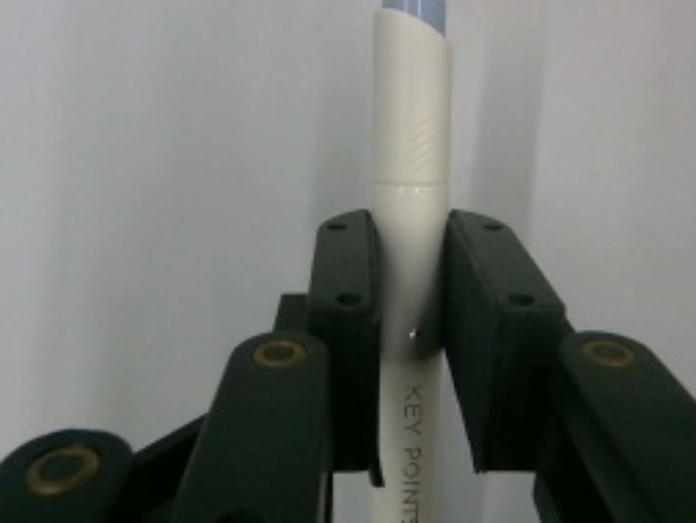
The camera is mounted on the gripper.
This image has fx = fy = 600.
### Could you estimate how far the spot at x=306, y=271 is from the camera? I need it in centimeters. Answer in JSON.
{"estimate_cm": 14.7}

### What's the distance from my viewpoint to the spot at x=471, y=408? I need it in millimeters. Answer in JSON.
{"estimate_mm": 90}

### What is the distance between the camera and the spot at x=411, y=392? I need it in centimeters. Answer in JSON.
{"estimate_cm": 10.8}

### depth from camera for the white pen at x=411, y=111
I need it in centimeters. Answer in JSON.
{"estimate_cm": 10.1}

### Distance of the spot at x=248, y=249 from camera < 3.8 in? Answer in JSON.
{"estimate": false}

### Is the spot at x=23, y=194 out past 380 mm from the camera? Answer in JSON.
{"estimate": false}

